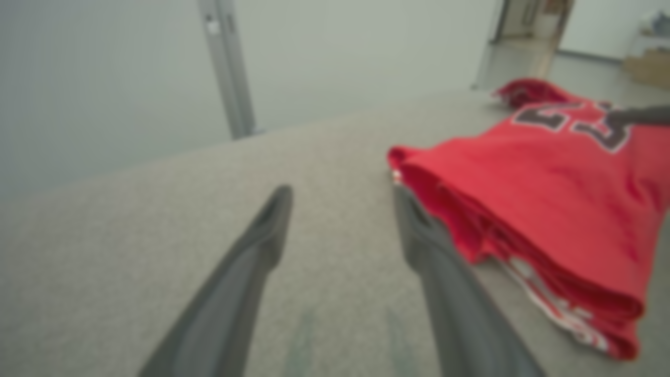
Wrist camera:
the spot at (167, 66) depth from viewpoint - 51.3 cm
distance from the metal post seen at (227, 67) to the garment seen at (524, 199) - 61.6 cm
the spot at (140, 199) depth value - 22.9 cm
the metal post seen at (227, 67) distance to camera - 58.0 cm
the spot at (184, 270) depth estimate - 16.5 cm
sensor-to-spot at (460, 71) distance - 101.6 cm
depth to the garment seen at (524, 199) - 18.8 cm
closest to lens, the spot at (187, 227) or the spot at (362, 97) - The spot at (187, 227)
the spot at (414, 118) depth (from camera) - 39.0 cm
